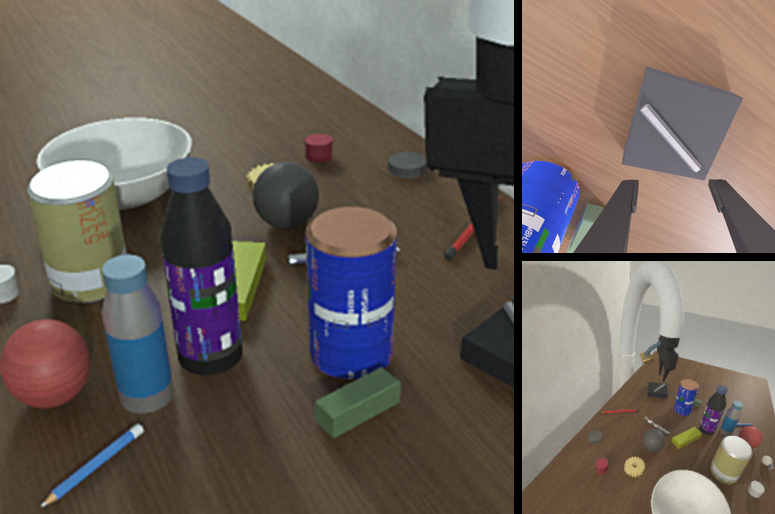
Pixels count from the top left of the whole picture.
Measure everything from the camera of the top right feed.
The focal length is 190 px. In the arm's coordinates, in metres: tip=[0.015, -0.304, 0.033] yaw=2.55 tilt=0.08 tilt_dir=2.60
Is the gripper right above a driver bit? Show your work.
Driver bit: at (670, 137)
Going straight down, the gripper lands at: (662, 137)
Error right in the picture ≈ 0.006 m
Error up in the picture ≈ 0.004 m
Picture right, in the arm's axes = (cos(yaw), sin(yaw)) = (cos(2.55), sin(2.55)) = (-0.830, 0.558)
Picture up, in the arm's axes = (-sin(yaw), cos(yaw)) = (-0.558, -0.830)
Move = error right × picture right + error up × picture up = 0.006 × (-0.830, 0.558) + 0.004 × (-0.558, -0.830) = (-0.007, 0.000) m
New position = tip + move = (0.015, -0.304) + (-0.007, 0.000) = (0.008, -0.304) m
Distance to move = √((-0.007)² + 0.000²) = 0.007 m
Lined up (within 0.02 m)? 0.007 < 0.02, so yes
